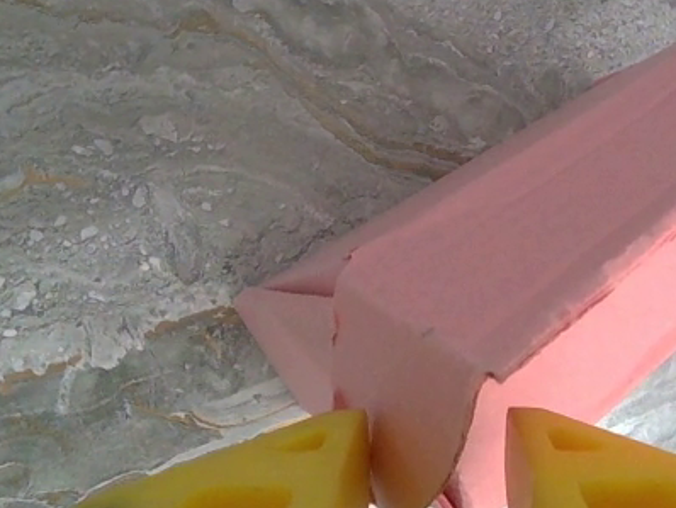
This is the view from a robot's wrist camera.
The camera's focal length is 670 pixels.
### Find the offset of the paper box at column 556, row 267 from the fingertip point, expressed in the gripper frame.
16mm to the right, 25mm up, 7mm forward

